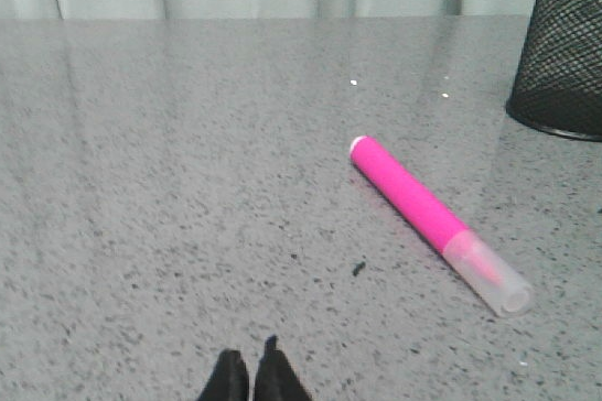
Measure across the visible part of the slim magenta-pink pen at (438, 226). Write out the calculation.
Physical span ≈ 1.5 cm
Edge pixels: (426, 239), (452, 213)
Span in the image = √((452 − 426)² + (239 − 213)²) = 37 px
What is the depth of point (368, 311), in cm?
20.0
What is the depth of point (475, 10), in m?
0.57
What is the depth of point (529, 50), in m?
0.33
